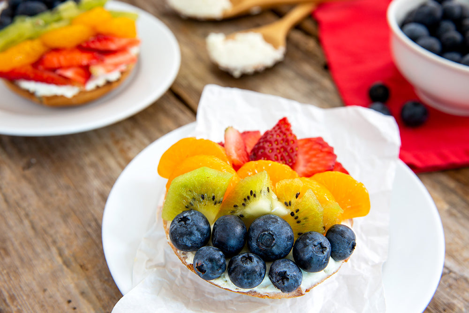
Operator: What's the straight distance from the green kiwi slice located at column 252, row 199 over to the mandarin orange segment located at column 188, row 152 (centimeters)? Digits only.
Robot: 5.0
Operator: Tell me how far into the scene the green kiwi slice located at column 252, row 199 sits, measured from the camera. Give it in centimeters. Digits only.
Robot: 26.5
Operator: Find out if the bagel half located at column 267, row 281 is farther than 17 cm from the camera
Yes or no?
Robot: yes
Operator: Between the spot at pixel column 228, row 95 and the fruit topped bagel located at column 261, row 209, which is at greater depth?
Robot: spot at pixel column 228, row 95
